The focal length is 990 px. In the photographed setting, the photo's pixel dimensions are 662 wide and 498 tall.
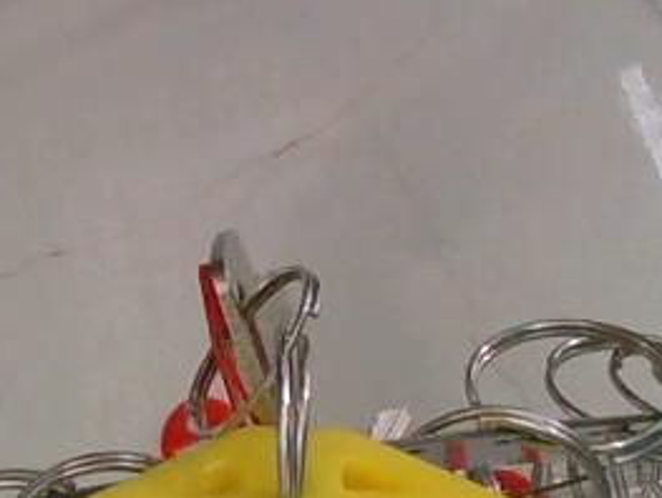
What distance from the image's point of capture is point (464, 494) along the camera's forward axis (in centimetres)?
8.1

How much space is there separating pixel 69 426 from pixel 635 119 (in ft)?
0.590

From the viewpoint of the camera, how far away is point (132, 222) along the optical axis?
29.3 centimetres

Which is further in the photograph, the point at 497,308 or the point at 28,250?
the point at 28,250

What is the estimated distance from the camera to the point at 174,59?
0.310 m

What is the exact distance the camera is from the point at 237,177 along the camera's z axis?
0.963 ft

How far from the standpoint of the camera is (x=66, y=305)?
287mm

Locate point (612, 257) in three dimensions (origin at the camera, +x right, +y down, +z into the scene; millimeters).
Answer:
(75, 2, 271)

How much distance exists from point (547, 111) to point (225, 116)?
0.096 m

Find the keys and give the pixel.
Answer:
(220, 350)

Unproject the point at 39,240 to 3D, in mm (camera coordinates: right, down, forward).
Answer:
(-88, -3, 295)

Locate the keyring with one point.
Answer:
(658, 408)

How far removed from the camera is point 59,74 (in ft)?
1.030

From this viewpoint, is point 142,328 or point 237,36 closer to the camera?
point 142,328

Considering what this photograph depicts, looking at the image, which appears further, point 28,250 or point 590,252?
point 28,250

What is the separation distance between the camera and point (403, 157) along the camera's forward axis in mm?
289

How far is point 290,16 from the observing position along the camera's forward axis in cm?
31.0

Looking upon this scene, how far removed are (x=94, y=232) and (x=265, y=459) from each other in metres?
0.217

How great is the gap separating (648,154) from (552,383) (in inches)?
2.81
